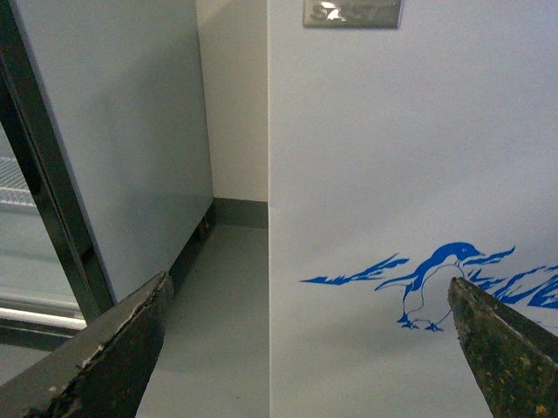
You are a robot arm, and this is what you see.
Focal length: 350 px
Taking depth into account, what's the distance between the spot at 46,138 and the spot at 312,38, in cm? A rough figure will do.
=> Around 39 centimeters
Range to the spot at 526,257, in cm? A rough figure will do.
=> Around 34 centimeters
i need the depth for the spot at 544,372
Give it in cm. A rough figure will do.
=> Around 7 centimeters
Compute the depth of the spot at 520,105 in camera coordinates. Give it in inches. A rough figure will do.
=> Around 11 inches
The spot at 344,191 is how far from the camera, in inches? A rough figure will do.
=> Around 13 inches
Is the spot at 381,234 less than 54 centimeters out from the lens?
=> Yes
